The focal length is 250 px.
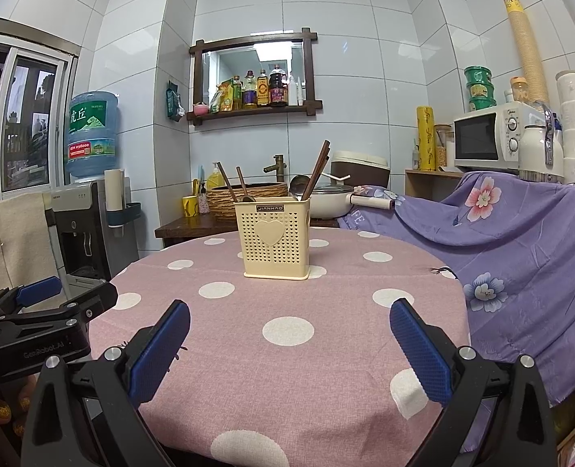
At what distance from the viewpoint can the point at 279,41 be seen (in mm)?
1157

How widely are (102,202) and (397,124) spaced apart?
62.00 inches

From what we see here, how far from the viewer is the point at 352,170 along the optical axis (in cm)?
112.2

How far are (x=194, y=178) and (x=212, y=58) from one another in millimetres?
776

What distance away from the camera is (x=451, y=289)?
0.375 meters

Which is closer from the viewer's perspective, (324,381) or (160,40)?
(324,381)

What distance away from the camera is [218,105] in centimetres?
120.8

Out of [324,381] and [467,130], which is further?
[467,130]

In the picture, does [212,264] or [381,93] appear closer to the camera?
[212,264]

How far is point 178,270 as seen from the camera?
548 millimetres

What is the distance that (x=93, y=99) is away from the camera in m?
0.705

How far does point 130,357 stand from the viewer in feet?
0.209

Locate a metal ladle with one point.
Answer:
(299, 185)

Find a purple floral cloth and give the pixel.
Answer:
[533, 242]

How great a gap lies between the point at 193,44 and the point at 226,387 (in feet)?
5.769

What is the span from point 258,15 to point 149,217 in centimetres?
138.4

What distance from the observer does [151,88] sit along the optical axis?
35.35 inches

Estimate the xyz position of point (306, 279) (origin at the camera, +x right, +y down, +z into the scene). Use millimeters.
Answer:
(37, 89, 483)

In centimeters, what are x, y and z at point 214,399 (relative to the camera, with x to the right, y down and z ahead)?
(-7.4, 17.0, 20.5)
